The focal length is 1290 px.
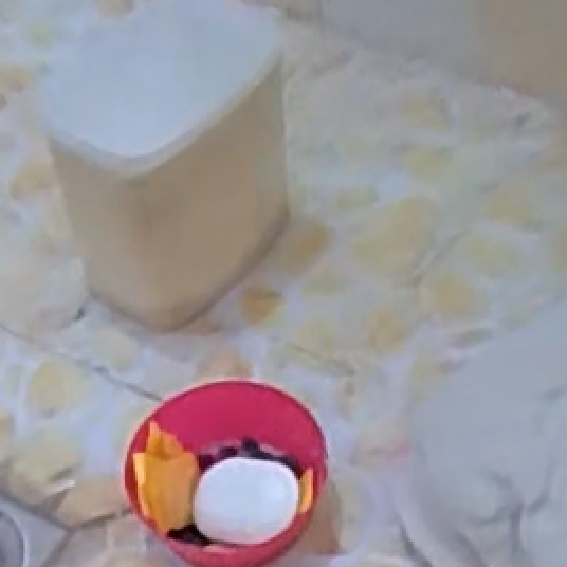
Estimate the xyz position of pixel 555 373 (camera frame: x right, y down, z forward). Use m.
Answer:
(0.157, 0.052, 0.736)

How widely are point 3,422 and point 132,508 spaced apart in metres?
0.118

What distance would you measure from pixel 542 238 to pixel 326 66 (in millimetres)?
236

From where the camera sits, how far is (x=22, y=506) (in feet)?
2.626

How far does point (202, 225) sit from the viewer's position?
83.0cm

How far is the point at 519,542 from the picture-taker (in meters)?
0.689

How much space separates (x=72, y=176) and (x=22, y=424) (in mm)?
166

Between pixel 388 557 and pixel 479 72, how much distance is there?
0.419m

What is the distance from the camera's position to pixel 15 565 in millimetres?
783

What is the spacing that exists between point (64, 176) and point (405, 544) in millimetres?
302

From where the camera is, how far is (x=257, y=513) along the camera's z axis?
0.748 meters

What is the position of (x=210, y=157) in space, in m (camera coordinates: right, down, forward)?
(-0.044, -0.076, 0.783)

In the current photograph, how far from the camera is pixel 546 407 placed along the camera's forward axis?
0.718 metres

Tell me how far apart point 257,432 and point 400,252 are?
0.654ft

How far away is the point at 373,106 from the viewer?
0.996 m

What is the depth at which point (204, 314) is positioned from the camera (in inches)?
34.00

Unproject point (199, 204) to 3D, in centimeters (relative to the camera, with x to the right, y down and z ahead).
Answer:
(-5.2, -5.0, 81.4)

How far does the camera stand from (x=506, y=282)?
877 millimetres
